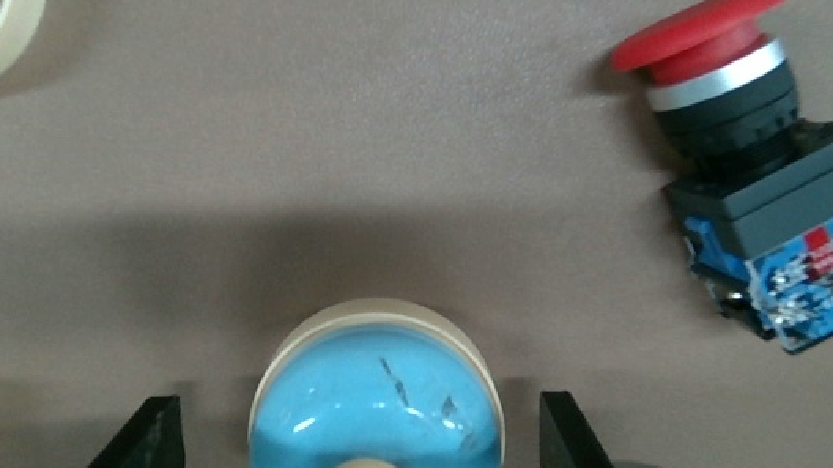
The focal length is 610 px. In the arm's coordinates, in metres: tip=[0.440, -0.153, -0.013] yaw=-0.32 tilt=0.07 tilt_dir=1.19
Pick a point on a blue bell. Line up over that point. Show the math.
Blue bell: pixel (377, 442)
Where the gripper would land: (359, 405)
Error right in the image ≈ 0.006 m
Error up in the image ≈ 0.007 m, ignoring height (the point only appears below the landing spot because of the viewpoint)
Image right, in the arm's axes = (cos(yaw), sin(yaw)) = (cos(-0.32), sin(-0.32)) = (0.949, -0.315)
Image up, in the arm's axes = (-sin(yaw), cos(yaw)) = (0.315, 0.949)
Move = error right × image right + error up × image up = 0.006 × (0.949, -0.315) + 0.007 × (0.315, 0.949) = (0.008, 0.005) m
Goal = tip + move = (0.440, -0.153) + (0.008, 0.005) = (0.448, -0.148) m
Distance to move = √(0.008² + 0.005²) = 0.009 m
Already lined up (within 0.02 m)? 0.009 < 0.02, so yes
